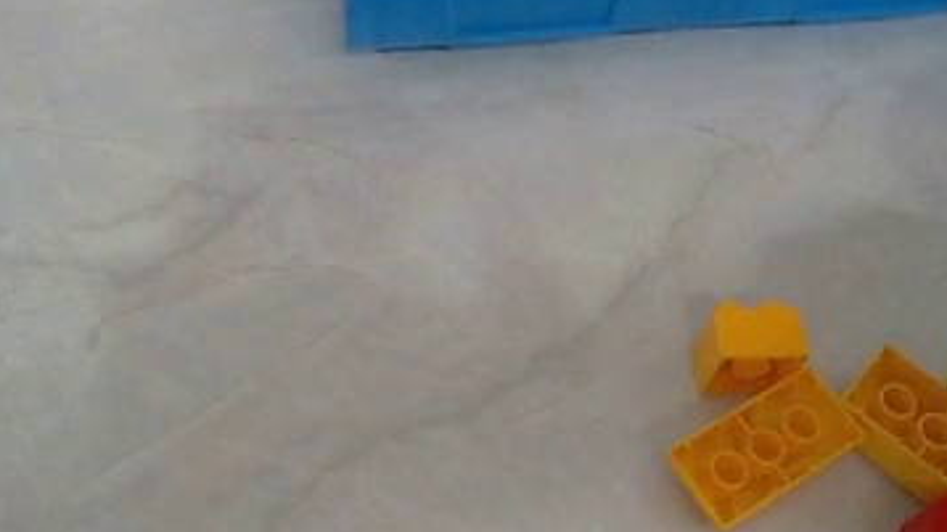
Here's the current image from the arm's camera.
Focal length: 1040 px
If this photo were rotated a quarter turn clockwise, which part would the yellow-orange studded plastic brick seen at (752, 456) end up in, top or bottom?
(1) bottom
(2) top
1
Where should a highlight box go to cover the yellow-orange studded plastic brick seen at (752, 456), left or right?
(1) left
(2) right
2
